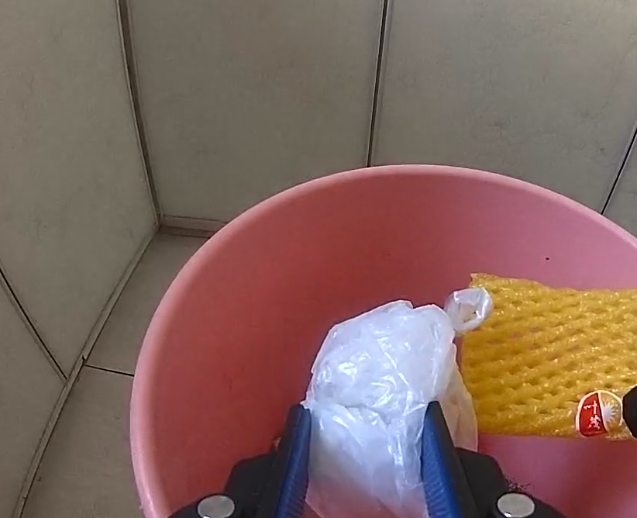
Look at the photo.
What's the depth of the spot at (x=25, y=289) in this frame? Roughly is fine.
0.51 meters
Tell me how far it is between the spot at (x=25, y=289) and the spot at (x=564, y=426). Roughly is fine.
0.58 meters
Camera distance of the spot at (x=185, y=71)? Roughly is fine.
0.67 meters
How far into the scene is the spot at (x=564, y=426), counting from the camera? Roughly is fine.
0.13 meters
